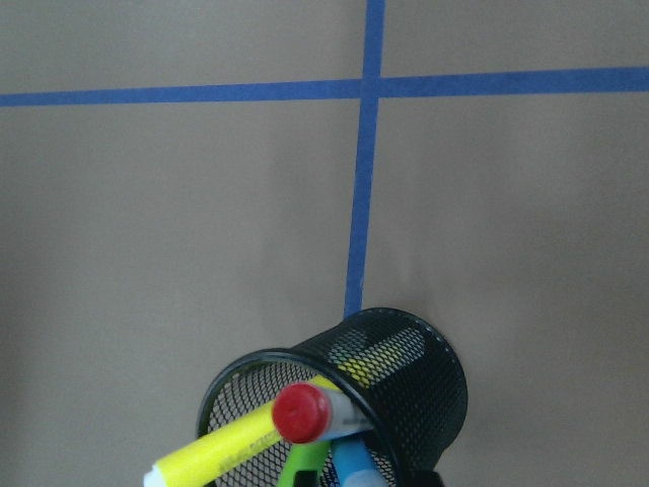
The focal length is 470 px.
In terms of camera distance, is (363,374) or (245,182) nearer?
(363,374)

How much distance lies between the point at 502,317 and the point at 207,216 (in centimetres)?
18.5

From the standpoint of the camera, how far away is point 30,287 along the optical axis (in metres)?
0.393

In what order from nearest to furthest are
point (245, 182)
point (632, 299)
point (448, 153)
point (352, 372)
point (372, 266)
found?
point (352, 372) → point (632, 299) → point (448, 153) → point (372, 266) → point (245, 182)

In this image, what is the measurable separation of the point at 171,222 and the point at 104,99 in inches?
4.23

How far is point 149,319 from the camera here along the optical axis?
0.330 metres

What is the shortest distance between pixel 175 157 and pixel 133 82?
0.214 ft

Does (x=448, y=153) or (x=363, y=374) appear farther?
(x=448, y=153)

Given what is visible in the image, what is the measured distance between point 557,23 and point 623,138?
0.057 meters

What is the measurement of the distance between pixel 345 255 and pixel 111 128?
20.2cm

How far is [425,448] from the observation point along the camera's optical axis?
0.181 m

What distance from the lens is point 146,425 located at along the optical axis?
340 mm

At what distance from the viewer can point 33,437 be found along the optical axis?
407 millimetres

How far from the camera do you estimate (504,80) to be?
0.703 feet

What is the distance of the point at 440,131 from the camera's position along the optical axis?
0.229 m

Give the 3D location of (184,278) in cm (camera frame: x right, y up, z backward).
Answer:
(-9.4, -2.4, -31.3)

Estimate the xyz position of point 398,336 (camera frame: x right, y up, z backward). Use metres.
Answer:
(0.034, -0.043, -0.216)

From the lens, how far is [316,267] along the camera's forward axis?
0.873 ft

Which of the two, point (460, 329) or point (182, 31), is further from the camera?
point (182, 31)

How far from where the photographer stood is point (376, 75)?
9.54 inches

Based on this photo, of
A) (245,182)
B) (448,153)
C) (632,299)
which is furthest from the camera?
(245,182)

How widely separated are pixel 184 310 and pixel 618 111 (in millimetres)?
268

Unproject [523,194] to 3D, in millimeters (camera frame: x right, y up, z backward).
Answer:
(91, 22, -214)
